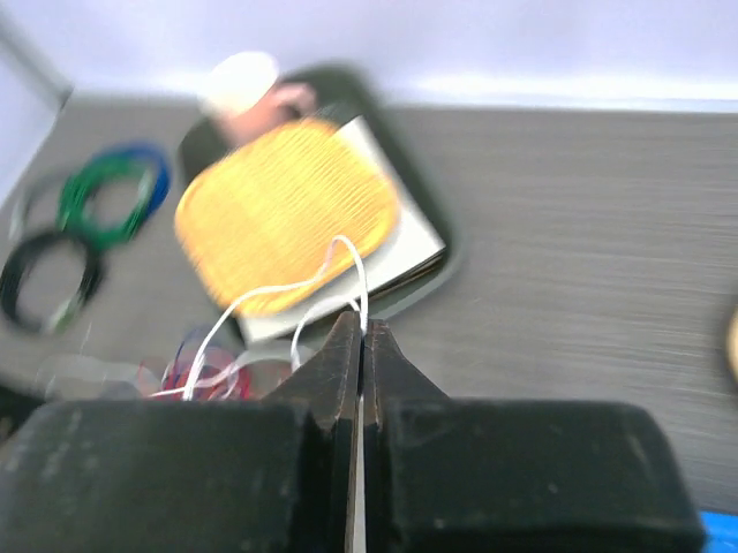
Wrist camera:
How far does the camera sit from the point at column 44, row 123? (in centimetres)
About 74.0 centimetres from the camera.

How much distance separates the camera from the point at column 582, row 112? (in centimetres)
Its depth is about 53.7 centimetres.

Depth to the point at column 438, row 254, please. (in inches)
Estimated at 17.5 inches.

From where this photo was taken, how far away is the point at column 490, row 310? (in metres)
0.448 metres.

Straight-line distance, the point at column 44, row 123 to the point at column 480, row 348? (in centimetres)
They're about 78.4 centimetres apart.

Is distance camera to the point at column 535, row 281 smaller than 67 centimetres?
Yes.

